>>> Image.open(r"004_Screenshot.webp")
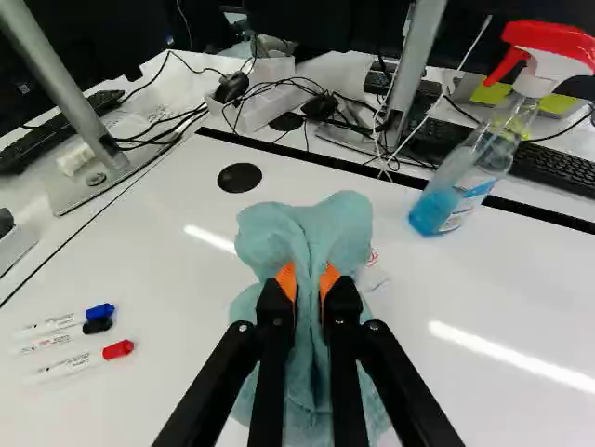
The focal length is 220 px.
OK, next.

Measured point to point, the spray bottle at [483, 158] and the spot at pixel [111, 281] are 21.0 inches apart.
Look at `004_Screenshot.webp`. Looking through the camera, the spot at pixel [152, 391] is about 9.8 inches away.
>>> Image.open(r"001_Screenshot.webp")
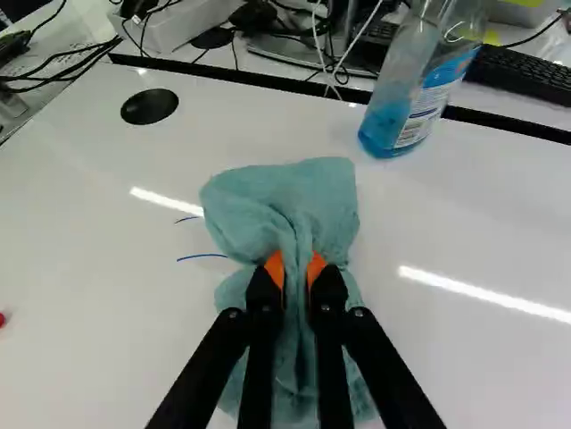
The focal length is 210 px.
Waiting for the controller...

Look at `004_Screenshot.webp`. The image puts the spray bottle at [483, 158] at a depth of 10.4 inches.
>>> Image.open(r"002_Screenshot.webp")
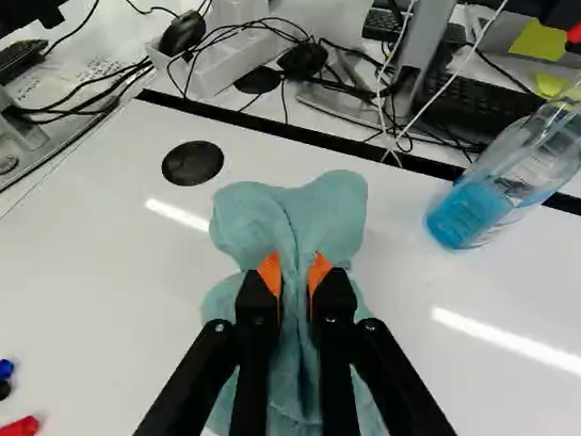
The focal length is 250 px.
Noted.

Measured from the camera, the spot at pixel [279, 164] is 14.8 inches away.
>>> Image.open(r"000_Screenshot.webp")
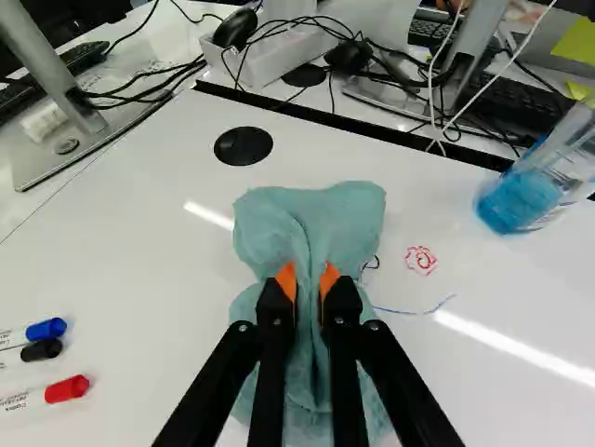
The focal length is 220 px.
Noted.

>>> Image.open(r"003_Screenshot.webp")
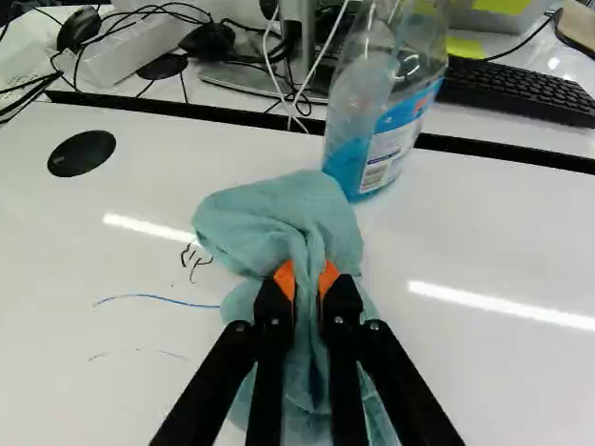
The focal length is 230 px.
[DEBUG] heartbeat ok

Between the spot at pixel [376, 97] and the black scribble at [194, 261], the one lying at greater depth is the black scribble at [194, 261].
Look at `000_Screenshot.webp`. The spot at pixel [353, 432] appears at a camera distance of 3.1 inches.
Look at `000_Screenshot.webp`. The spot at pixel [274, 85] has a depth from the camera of 16.5 inches.
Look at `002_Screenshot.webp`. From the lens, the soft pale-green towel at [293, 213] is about 6.9 inches away.
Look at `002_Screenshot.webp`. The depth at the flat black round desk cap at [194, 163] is 14.8 inches.
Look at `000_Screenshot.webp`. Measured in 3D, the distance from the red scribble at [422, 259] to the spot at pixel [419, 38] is 21.6 inches.
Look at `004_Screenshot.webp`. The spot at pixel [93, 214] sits 18.1 inches from the camera.
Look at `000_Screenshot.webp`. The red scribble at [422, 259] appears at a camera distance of 9.7 inches.
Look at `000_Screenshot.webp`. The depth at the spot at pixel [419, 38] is 19.5 inches.
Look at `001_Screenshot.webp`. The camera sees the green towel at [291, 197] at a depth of 6.9 inches.
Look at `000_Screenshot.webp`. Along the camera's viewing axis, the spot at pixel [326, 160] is 12.8 inches out.
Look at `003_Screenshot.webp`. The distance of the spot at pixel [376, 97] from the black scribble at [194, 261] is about 8.6 inches.
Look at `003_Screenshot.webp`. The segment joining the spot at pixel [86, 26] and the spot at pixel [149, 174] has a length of 13.7 inches.
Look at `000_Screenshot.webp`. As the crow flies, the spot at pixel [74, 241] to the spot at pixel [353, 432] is 13.8 inches.
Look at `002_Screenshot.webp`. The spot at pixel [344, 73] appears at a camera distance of 18.5 inches.
